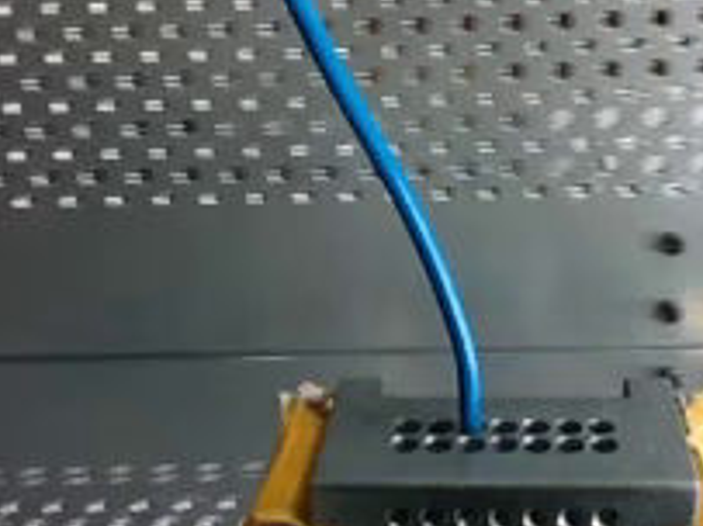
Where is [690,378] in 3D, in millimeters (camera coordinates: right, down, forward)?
(149, 51, 444)

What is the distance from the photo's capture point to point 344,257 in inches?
17.96

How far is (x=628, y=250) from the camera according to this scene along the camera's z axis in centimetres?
43.8

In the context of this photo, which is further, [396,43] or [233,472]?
[233,472]

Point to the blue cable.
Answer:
[372,147]

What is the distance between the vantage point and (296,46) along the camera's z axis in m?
0.44

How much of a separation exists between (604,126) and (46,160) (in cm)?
23.7

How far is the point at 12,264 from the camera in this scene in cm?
47.7

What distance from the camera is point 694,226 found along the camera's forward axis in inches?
17.01

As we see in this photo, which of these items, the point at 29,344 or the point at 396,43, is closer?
the point at 396,43

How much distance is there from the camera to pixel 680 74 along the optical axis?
42.1cm

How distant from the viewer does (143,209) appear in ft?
1.52

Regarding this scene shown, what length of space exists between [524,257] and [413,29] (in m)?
0.11

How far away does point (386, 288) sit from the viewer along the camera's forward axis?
0.46 metres

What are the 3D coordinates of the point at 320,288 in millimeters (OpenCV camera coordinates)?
(-13, 11, 460)

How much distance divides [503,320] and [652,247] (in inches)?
2.83

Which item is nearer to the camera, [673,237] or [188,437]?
[673,237]

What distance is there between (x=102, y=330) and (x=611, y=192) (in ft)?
0.76
